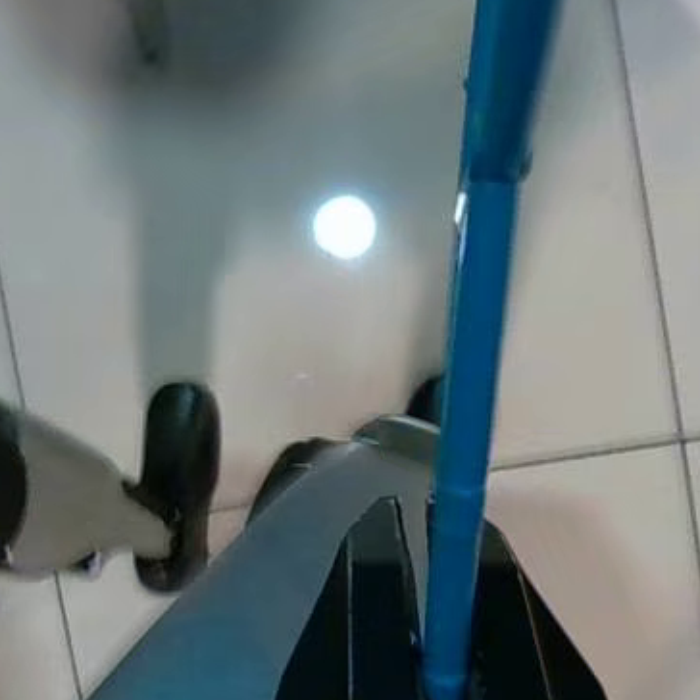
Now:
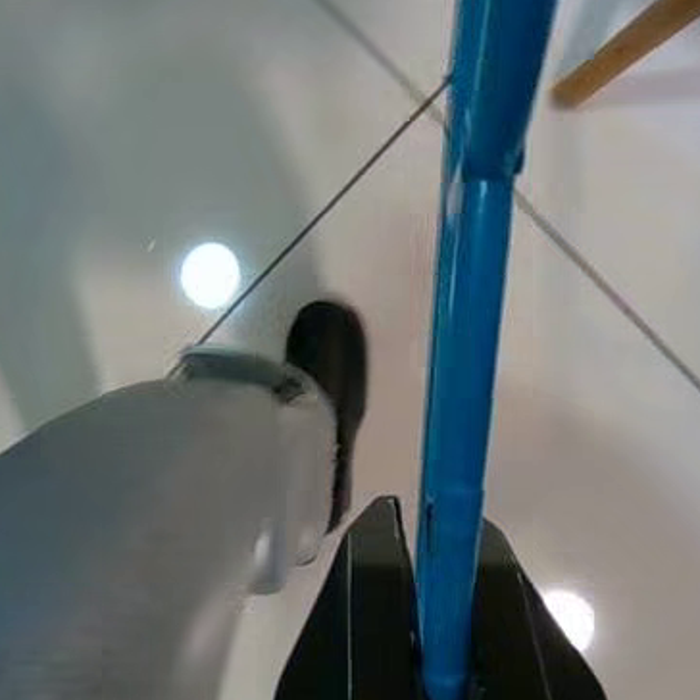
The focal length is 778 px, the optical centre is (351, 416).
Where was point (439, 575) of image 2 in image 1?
on the gripper
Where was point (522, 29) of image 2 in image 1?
on the gripper
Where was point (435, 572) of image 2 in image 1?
on the gripper
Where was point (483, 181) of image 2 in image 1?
on the gripper
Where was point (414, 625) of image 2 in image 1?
on the gripper
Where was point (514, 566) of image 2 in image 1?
on the gripper
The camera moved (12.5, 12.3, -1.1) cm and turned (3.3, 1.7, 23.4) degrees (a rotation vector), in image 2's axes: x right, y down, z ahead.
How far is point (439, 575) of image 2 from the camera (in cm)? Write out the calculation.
Same point in image 1: it moves with the camera, so can't triangulate
Estimated depth ≈ 6.8 cm
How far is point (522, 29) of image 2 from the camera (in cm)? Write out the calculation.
Same point in image 1: it moves with the camera, so can't triangulate
Estimated depth ≈ 6.1 cm
